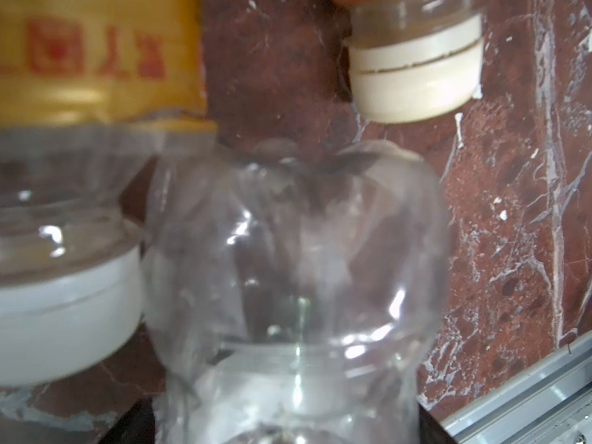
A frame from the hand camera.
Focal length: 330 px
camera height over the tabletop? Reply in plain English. It's 9.5 centimeters up.
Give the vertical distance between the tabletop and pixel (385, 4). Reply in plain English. It's 2.7 centimeters up.
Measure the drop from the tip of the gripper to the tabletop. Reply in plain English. The drop is 2.4 centimeters.
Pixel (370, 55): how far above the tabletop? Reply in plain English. It's 2.2 centimeters up.
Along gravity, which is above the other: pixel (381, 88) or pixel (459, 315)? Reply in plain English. It's pixel (381, 88).
